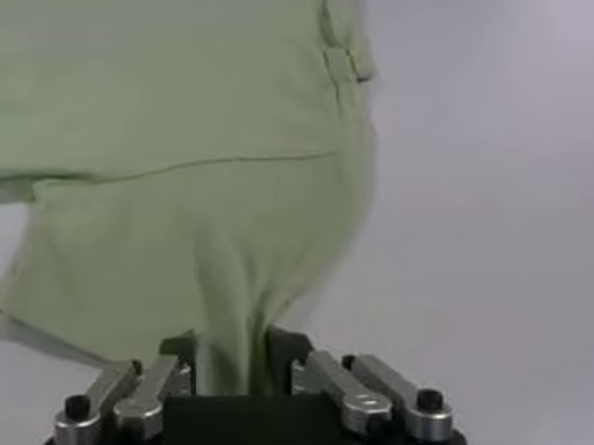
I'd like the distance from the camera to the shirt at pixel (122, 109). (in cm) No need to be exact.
35 cm.
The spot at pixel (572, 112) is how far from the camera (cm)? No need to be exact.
The depth is 36 cm.
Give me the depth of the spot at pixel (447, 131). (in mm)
345 mm.
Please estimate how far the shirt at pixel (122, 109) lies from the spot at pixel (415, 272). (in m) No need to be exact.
I get 0.22 m.
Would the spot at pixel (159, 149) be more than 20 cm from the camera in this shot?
yes
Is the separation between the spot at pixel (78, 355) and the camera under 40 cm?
yes
